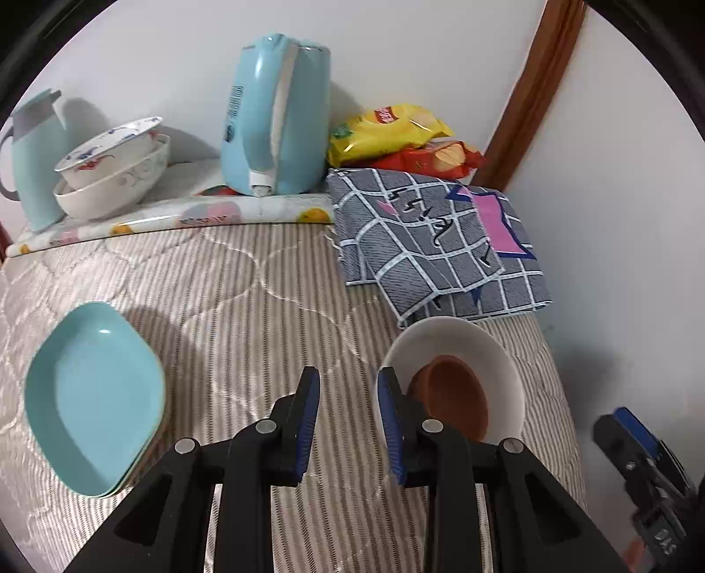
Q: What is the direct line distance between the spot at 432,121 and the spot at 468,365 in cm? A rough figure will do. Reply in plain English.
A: About 32 cm.
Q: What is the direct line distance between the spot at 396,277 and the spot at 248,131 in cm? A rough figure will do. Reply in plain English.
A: About 19 cm.
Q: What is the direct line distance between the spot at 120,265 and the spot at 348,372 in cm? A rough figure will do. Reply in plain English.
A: About 28 cm.
